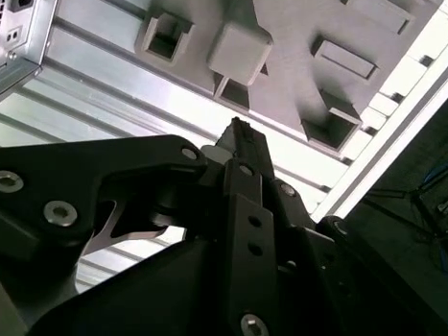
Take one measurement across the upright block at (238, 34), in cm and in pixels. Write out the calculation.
True size ≈ 2.8 cm
Edge pixels: (221, 27), (270, 49)
Size in the image = √((270 - 221)² + (49 - 27)²) = 54 px
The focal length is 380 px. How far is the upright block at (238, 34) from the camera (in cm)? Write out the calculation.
Depth = focal length × true size / size in the image = 380 × 2.8 / 54 = 19.7 cm
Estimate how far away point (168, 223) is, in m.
0.113
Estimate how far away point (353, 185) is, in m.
0.415
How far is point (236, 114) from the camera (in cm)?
37.8
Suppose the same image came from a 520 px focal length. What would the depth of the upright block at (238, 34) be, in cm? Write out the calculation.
Depth = focal length × true size / size in the image = 520 × 2.8 / 54 = 27.0 cm
